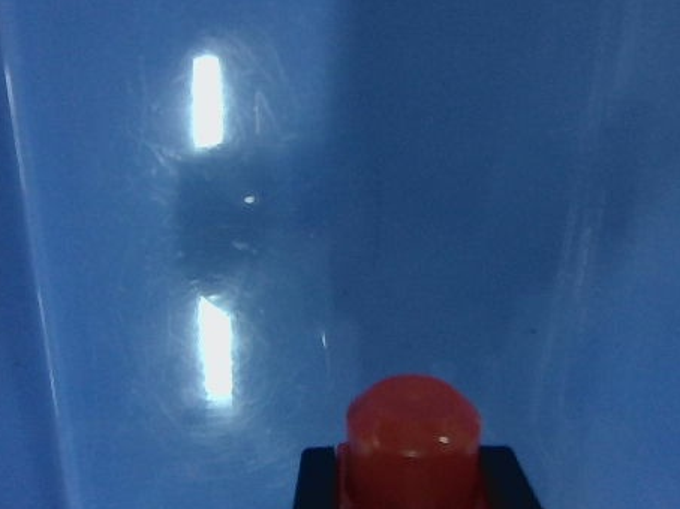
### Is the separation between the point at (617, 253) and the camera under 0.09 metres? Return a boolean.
false

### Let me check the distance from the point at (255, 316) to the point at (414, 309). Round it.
0.04 metres

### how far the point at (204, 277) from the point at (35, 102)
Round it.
0.06 metres

